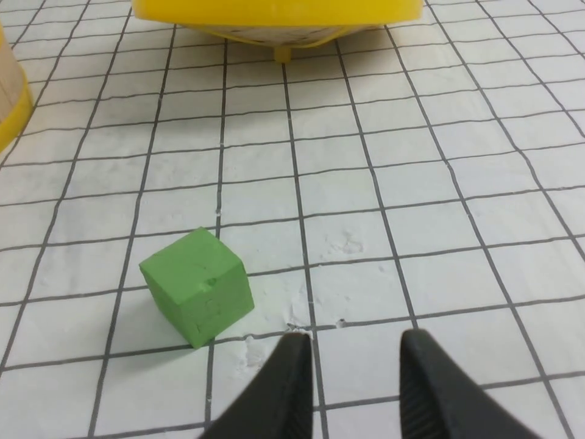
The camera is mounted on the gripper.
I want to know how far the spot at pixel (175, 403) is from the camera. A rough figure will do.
238 millimeters.
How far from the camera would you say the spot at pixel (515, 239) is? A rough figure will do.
286 millimeters.
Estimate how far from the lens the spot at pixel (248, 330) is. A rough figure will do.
262 millimeters.
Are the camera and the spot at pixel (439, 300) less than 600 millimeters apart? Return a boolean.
True
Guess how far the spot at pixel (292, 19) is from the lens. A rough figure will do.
342 millimeters.
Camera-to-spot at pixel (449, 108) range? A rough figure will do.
382 millimeters.
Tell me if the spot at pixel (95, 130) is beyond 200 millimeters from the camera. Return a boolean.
True
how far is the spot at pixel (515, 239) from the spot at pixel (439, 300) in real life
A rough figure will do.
60 millimeters.
